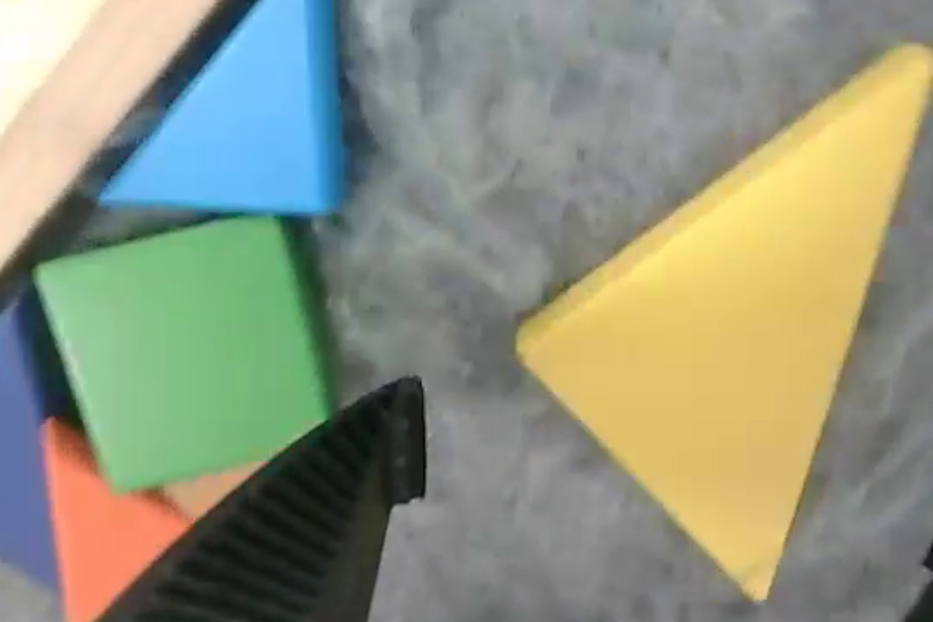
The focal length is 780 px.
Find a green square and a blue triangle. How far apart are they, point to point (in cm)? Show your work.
Green square: at (187, 329), depth ≈ 11.3 cm
Blue triangle: at (249, 142), depth ≈ 10.2 cm
Gap in the image plane ≈ 2.8 cm
Depth gap = 11.3 − 10.2 = 1.1 cm
Distance = √(gap in the image plane² + depth gap²) = √(2.8² + 1.1²) = 3.0 cm
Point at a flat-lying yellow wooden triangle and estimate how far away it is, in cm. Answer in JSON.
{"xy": [695, 351], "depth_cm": 11.7}
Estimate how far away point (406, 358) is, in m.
0.126
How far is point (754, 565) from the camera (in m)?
0.135
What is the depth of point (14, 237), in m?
0.108
